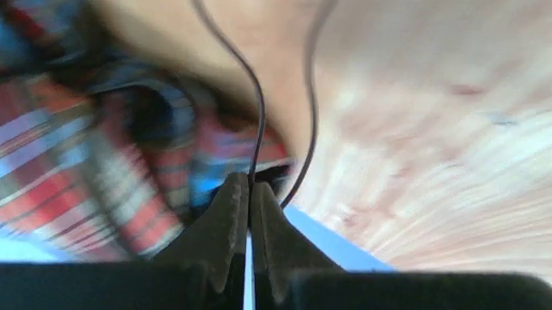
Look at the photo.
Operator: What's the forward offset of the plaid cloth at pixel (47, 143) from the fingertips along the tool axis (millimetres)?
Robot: 41 millimetres.
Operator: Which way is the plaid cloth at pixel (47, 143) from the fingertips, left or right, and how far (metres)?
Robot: Left by 0.090 metres.
